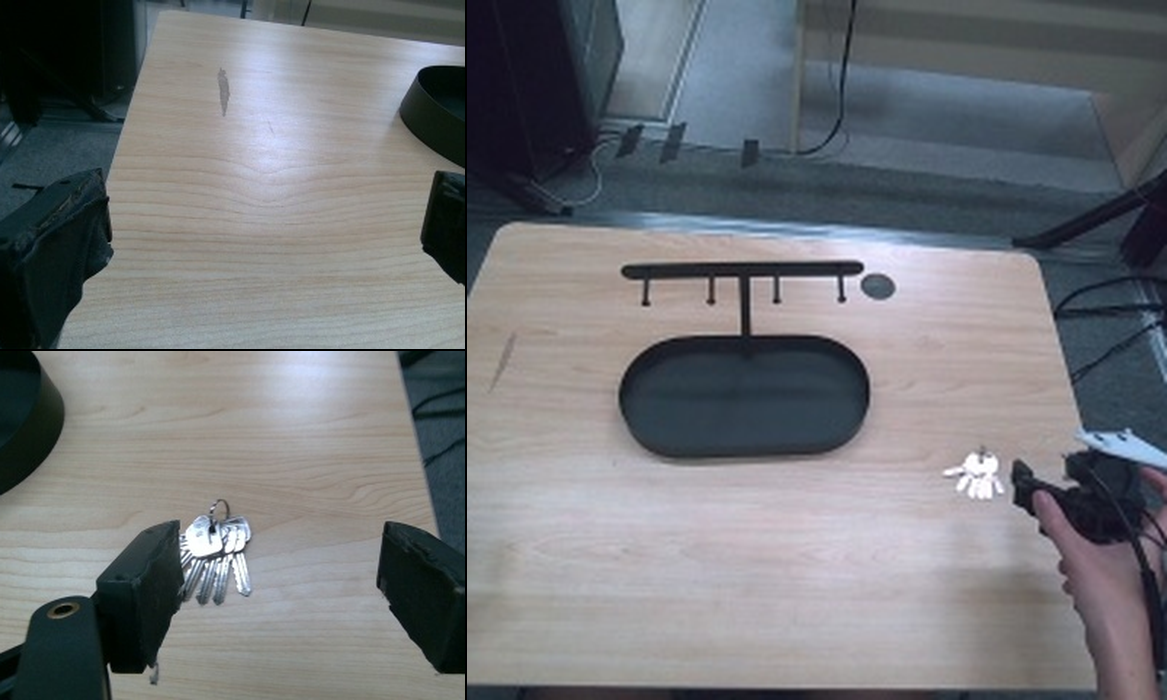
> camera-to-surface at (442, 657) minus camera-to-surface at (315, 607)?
-113 mm
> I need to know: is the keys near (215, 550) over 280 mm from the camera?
nope
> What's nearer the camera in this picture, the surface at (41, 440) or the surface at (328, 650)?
the surface at (328, 650)
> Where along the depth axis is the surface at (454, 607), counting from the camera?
64 mm
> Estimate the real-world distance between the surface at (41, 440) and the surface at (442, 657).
271 mm
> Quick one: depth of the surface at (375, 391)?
254 mm
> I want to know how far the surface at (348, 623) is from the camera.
176 mm
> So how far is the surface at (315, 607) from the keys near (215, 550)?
70 mm
